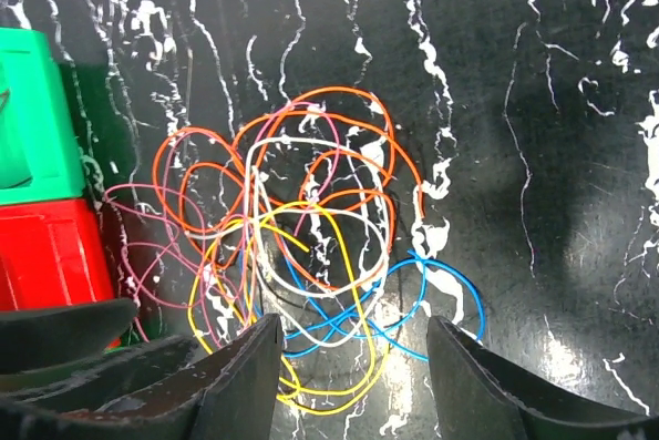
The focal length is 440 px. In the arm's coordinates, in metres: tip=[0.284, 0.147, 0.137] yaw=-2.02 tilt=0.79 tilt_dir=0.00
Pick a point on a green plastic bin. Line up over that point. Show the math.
Green plastic bin: at (40, 166)
Spot straight below the gripper: (439, 268)
Offset right in the picture: about -0.283 m
Offset up in the picture: about 0.068 m
Picture right, in the arm's axes = (cos(yaw), sin(yaw)) = (cos(-2.02), sin(-2.02)) = (-0.434, -0.901)
Picture up, in the arm's axes = (-sin(yaw), cos(yaw)) = (0.901, -0.434)
Move = offset right * picture right + offset up * picture up = -0.283 * (-0.434, -0.901) + 0.068 * (0.901, -0.434) = (0.184, 0.225) m
New position = tip + move = (0.284, 0.147) + (0.184, 0.225) = (0.468, 0.372) m
Distance to move = sqrt(0.184^2 + 0.225^2) = 0.291 m
Lined up to begin with (within 0.02 m)? 0.291 >= 0.02, so no
